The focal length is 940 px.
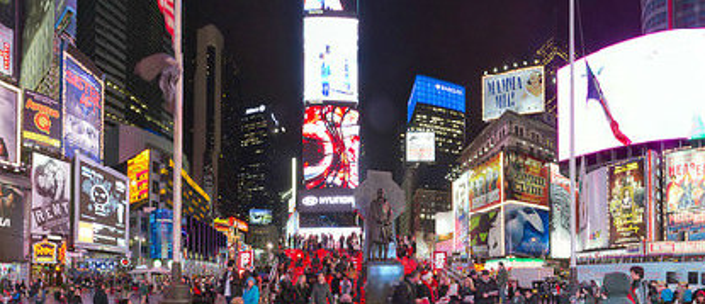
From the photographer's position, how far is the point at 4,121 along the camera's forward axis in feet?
223

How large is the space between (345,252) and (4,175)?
92.1ft

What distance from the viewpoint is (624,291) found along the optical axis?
34.1 feet

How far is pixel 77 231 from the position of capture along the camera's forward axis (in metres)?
71.3

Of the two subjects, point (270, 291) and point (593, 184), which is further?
point (593, 184)

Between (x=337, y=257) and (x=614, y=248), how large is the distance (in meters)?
25.5

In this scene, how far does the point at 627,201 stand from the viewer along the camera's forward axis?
66.8 metres

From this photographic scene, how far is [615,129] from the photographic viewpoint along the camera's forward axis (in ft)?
208

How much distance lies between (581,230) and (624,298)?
218ft

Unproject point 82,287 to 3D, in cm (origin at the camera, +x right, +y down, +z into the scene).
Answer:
(-1962, 985, 6835)

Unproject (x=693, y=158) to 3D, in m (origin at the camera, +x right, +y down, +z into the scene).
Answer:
(22.29, 0.41, 62.31)

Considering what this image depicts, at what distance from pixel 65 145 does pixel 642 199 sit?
44888 mm

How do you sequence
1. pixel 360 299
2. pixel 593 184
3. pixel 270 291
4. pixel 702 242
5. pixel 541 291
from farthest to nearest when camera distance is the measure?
pixel 593 184, pixel 702 242, pixel 541 291, pixel 270 291, pixel 360 299

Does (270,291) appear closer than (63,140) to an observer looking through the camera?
Yes

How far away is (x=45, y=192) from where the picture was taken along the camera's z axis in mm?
71487

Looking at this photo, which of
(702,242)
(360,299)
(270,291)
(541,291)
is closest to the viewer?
(360,299)

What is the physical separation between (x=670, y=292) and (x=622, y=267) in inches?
1087

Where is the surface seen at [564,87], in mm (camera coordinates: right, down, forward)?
(16162, -4943, 72114)

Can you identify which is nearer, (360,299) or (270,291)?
(360,299)

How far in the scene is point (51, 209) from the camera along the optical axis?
72.3m

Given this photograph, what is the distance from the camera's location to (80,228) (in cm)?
7188

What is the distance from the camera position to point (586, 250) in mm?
71915

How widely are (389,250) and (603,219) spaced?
35.6 metres
